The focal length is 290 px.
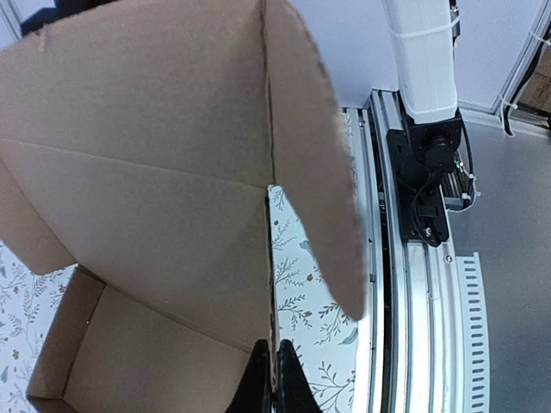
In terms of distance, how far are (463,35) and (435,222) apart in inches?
13.28

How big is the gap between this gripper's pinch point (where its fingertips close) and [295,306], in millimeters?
239

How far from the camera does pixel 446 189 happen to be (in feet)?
1.274

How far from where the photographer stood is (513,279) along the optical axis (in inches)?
11.99

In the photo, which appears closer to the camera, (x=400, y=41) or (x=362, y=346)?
(x=400, y=41)

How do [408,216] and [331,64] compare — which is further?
[331,64]

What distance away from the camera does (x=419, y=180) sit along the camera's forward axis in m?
0.358

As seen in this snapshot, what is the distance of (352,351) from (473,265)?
0.658 ft

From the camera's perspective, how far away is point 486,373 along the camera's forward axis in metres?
0.246

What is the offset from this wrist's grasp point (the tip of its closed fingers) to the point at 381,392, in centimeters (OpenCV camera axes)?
(12.1, 16.0, 17.2)

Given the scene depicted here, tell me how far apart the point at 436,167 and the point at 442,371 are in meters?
0.237

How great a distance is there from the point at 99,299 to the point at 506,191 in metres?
0.624

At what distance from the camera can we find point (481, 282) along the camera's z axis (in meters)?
0.310

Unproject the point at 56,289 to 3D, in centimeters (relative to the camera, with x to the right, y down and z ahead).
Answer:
(-32.0, 13.0, 33.9)

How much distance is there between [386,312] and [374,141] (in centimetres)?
28.7

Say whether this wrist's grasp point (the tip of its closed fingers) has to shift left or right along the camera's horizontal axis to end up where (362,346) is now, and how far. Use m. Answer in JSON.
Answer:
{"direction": "right", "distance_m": 0.099}

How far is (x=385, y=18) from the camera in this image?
39.9 centimetres

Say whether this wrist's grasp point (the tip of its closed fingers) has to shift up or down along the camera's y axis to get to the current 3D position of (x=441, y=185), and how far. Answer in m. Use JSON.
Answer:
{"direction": "up", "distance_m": 0.077}

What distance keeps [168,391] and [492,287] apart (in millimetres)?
414

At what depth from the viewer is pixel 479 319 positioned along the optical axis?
285 millimetres

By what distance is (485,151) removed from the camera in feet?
1.398

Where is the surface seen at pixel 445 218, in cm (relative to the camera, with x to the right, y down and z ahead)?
(23.7, 2.4, 35.6)

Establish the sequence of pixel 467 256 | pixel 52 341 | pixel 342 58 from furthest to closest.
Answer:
pixel 342 58, pixel 467 256, pixel 52 341

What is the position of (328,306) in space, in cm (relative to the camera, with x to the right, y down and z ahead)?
(6.4, 12.1, 31.9)

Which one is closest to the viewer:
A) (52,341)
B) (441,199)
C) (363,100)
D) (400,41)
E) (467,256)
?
(400,41)

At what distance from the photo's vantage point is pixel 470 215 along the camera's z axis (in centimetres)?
36.4

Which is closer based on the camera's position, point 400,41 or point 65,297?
point 400,41
